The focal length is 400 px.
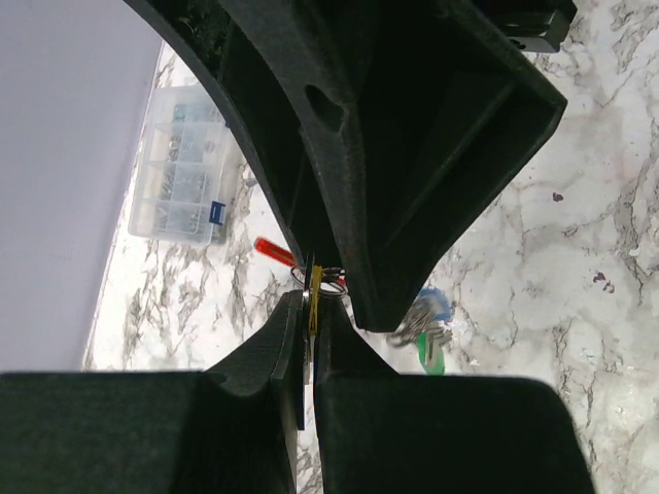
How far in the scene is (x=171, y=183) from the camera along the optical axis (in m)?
0.525

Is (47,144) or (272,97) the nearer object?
(272,97)

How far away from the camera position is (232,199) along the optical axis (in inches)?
20.51

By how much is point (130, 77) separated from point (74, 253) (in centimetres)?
26.8

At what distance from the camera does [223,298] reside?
51.1cm

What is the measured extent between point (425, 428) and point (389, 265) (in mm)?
84

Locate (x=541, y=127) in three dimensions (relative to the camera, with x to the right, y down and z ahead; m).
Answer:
(0.051, -0.031, 0.098)

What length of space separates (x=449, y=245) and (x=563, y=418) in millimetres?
89

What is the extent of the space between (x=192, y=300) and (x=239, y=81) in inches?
18.52

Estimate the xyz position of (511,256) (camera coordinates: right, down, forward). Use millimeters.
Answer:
(168, 4, 379)

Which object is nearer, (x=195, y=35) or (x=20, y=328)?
(x=195, y=35)

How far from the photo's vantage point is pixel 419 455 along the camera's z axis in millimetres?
30

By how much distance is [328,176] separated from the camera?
0.289 ft

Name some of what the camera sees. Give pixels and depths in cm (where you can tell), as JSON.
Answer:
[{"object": "green key", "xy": [432, 352], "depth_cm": 39.9}, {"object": "thin metal keyring", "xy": [332, 286]}, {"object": "blue key", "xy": [435, 303]}, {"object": "clear plastic parts box", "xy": [180, 165]}]

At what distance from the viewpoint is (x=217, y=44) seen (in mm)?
98

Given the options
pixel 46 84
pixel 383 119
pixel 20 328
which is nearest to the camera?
pixel 383 119

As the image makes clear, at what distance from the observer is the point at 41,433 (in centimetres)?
3.1

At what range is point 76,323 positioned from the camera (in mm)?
597
